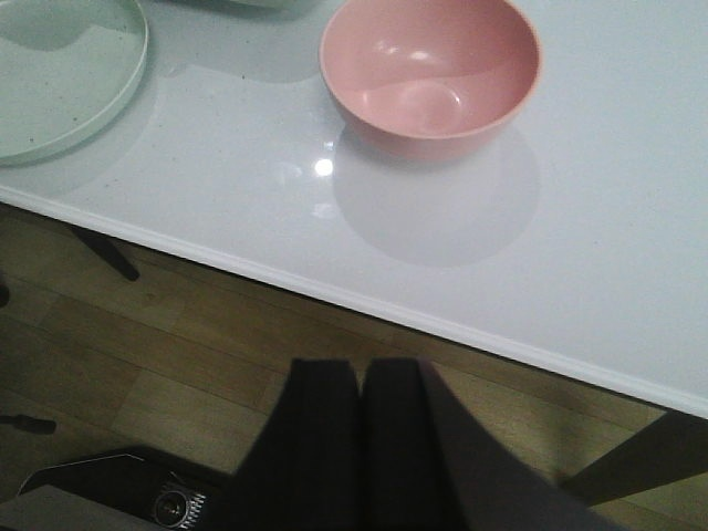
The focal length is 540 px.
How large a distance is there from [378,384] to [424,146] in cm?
23.0

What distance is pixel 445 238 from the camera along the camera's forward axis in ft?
1.121

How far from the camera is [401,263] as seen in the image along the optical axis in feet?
1.096

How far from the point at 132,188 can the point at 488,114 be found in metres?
0.241

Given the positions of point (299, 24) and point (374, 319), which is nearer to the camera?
point (374, 319)

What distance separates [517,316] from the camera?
0.316m

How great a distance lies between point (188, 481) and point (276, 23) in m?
0.747

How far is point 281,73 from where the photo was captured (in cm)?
40.6

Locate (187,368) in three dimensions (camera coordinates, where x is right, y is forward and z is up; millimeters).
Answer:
(-324, 1084, -231)

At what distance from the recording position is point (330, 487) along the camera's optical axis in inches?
2.85

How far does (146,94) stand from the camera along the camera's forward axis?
397 millimetres

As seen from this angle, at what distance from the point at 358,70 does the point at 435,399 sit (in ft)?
1.052

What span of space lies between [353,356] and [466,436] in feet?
3.352

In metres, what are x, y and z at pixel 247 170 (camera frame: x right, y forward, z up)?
(-0.070, 0.367, 0.055)

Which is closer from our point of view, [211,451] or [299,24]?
[299,24]

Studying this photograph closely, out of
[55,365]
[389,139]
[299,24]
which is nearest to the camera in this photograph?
[389,139]

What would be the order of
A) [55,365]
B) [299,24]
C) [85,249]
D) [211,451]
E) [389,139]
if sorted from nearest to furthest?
[389,139]
[299,24]
[211,451]
[55,365]
[85,249]

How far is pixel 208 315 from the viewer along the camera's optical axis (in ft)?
3.717

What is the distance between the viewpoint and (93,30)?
0.419 meters

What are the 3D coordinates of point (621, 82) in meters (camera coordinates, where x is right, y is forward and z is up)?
(0.194, 0.394, 0.122)

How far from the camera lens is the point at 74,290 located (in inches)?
46.01

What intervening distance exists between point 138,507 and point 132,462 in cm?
8.8

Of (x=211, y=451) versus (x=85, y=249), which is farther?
(x=85, y=249)
